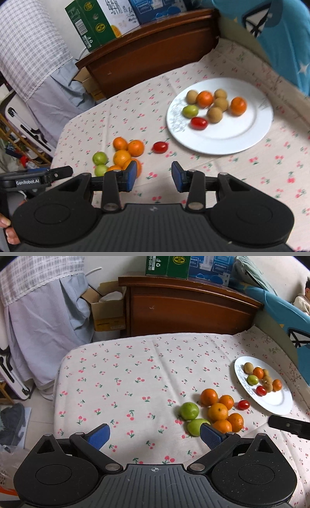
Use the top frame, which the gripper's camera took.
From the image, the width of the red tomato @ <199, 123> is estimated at 21 mm.
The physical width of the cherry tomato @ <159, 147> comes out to 28 mm.
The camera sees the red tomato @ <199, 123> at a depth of 232 mm.
